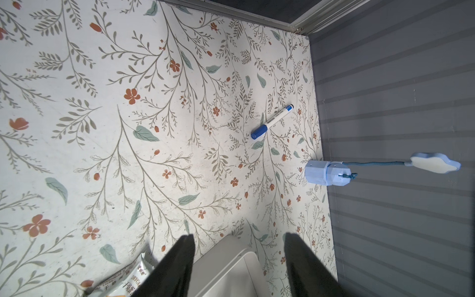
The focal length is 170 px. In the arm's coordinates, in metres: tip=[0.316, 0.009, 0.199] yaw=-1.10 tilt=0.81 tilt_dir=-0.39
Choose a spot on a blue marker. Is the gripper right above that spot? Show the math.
Blue marker: at (261, 130)
Going straight down, the gripper lands at: (157, 188)
Gap right in the picture: about 0.190 m
Gap up in the picture: about 0.089 m
Picture right, in the arm's axes = (cos(yaw), sin(yaw)) = (cos(-1.10), sin(-1.10)) = (0.454, -0.891)
Picture up, in the arm's axes = (-sin(yaw), cos(yaw)) = (0.891, 0.454)
Move = gap right * picture right + gap up * picture up = 0.190 * (0.454, -0.891) + 0.089 * (0.891, 0.454) = (0.166, -0.129) m
Target = tip + move = (0.316, 0.009) + (0.166, -0.129) = (0.482, -0.120) m
Length of the move = sqrt(0.166^2 + (-0.129)^2) = 0.210 m
Lined up (within 0.02 m)? 0.210 >= 0.02, so no
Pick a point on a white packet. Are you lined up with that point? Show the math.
White packet: at (121, 285)
Going straight down, the gripper lands at: (157, 188)
Gap right in the picture: about -0.045 m
Gap up in the picture: about -0.099 m
Picture right, in the arm's axes = (cos(yaw), sin(yaw)) = (cos(-1.10), sin(-1.10)) = (0.454, -0.891)
Picture up, in the arm's axes = (-sin(yaw), cos(yaw)) = (0.891, 0.454)
Move = gap right * picture right + gap up * picture up = -0.045 * (0.454, -0.891) + (-0.099) * (0.891, 0.454) = (-0.109, -0.005) m
Target = tip + move = (0.316, 0.009) + (-0.109, -0.005) = (0.207, 0.004) m
Length of the move = sqrt((-0.109)^2 + (-0.005)^2) = 0.109 m
Lined up (within 0.02 m)? 0.109 >= 0.02, so no
